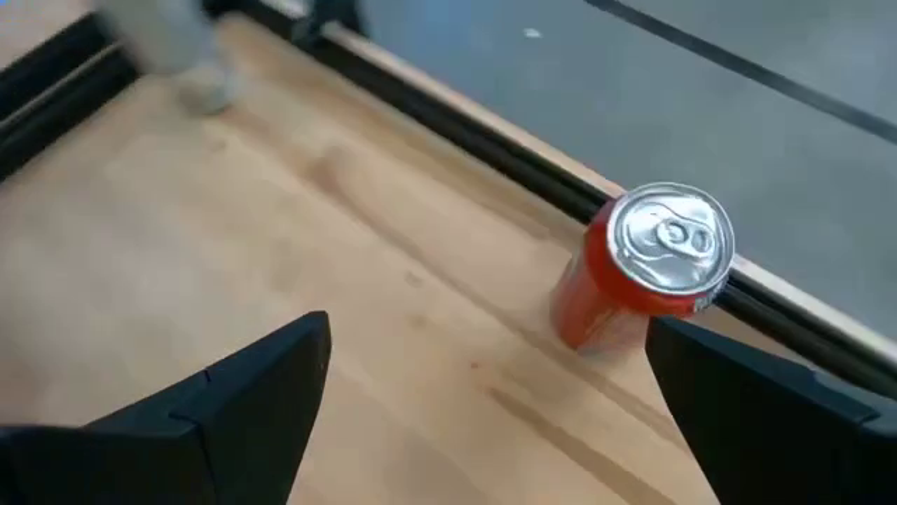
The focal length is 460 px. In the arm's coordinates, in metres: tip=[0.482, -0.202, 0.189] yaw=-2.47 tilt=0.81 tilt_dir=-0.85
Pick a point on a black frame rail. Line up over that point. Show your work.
Black frame rail: pixel (463, 133)
Spot straight below the gripper: (492, 417)
Error right in the image: about -0.016 m
Error up in the image: about 0.211 m
Image right, in the arm's axes = (cos(yaw), sin(yaw)) = (cos(-2.47), sin(-2.47)) = (-0.783, -0.622)
Image up, in the arm's axes = (-sin(yaw), cos(yaw)) = (0.622, -0.783)
Move = error right * image right + error up * image up = -0.016 * (-0.783, -0.622) + 0.211 * (0.622, -0.783) = (0.144, -0.155) m
Target = tip + move = (0.482, -0.202) + (0.144, -0.155) = (0.626, -0.357) m
Distance to move = sqrt(0.144^2 + (-0.155)^2) = 0.212 m
Lined up to begin with (within 0.02 m)? 0.212 >= 0.02, so no
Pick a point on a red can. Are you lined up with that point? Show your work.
Red can: pixel (645, 274)
Spot straight below the gripper: (492, 417)
Error right in the image: about 0.063 m
Error up in the image: about 0.042 m
Image right, in the arm's axes = (cos(yaw), sin(yaw)) = (cos(-2.47), sin(-2.47)) = (-0.783, -0.622)
Image up, in the arm's axes = (-sin(yaw), cos(yaw)) = (0.622, -0.783)
Move = error right * image right + error up * image up = 0.063 * (-0.783, -0.622) + 0.042 * (0.622, -0.783) = (-0.023, -0.072) m
Target = tip + move = (0.482, -0.202) + (-0.023, -0.072) = (0.459, -0.274) m
Distance to move = sqrt((-0.023)^2 + (-0.072)^2) = 0.076 m
Lined up (within 0.02 m)? 0.076 >= 0.02, so no
